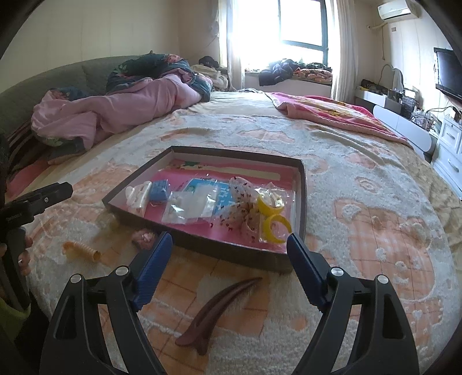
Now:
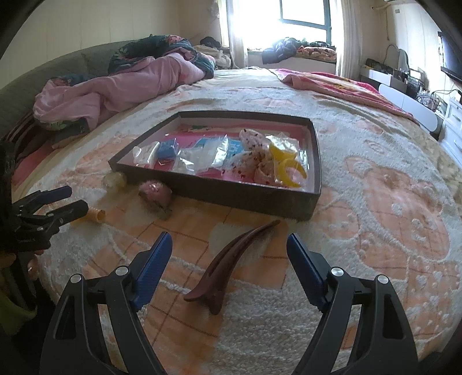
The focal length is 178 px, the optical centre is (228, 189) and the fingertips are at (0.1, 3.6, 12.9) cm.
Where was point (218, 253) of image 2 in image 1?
[204, 303]
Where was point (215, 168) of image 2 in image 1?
[204, 219]
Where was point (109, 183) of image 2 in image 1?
[103, 223]
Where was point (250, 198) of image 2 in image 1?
[235, 255]
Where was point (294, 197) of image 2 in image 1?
[276, 257]
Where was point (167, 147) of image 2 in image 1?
[159, 190]
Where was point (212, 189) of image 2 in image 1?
[200, 244]
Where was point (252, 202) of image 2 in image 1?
[237, 257]
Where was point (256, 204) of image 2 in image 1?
[241, 260]
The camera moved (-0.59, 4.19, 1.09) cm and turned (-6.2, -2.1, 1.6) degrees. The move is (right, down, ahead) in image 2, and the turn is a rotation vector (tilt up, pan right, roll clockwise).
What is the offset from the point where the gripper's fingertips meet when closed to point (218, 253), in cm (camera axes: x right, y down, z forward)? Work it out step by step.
Same point in image 1: (204, 303)
Lens distortion: too large to triangulate
Depth ~ 15.4 cm
Right of the camera ~ -1.0 cm
Down from the camera ~ 5.8 cm
From the fingertips = (right, down, depth) - fingertips = (-1.0, 5.8, 15.4) - (0.1, 3.6, 12.9) = (-1.1, 2.2, 2.5) cm
If I closed now, would that point be between the fingertips? no
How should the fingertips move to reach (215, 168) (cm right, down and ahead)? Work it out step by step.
Same point in image 1: (204, 219)
Lens distortion: small
Corrected for the turn = (204, 219) rotated by (6.2, 2.1, -1.6) degrees = (211, 200)
Disparity in y = 200 - 168 = 32 px
Pixels from centre = 200 - 189 = 11 px
Depth = (focal length * move down - pixels from centre * move ahead) / disparity = (178 * 4.19 - 11 * 1.09) / 32 = (745.82 - 11.99) / 32 = 733.83 / 32 = 22.9 cm
Right of the camera = (x - centre x) * depth / focal length = (215 - 228) * 22.9 / 178 = -1.7 cm
Down from the camera = (y - centre y) * depth / focal length = (168 - 189) * 22.9 / 178 = -2.7 cm
From the fingertips = (right, down, depth) - fingertips = (-1.7, -2.7, 22.9) - (0.1, 3.6, 12.9) = (-1.8, -6.3, 10.0) cm
If I closed now, would that point be between the fingertips? no
